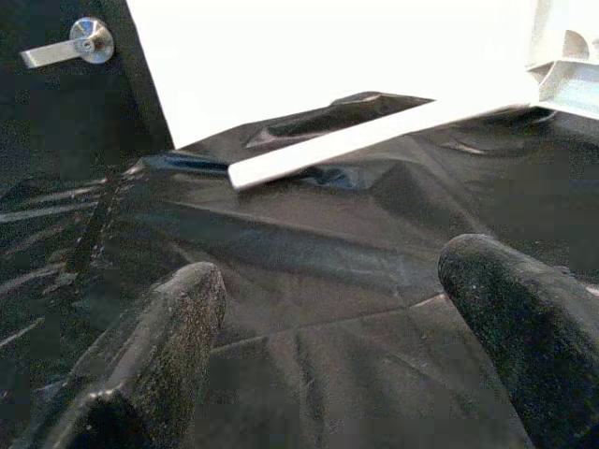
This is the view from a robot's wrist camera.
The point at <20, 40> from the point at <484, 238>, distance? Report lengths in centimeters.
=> 69.8 cm
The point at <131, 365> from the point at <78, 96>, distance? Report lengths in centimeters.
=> 67.2 cm
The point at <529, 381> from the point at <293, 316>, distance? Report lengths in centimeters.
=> 18.6 cm
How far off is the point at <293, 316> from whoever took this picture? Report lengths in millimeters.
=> 248 mm
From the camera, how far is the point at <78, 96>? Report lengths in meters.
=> 0.598 m
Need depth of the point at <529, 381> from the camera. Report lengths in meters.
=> 0.071 m
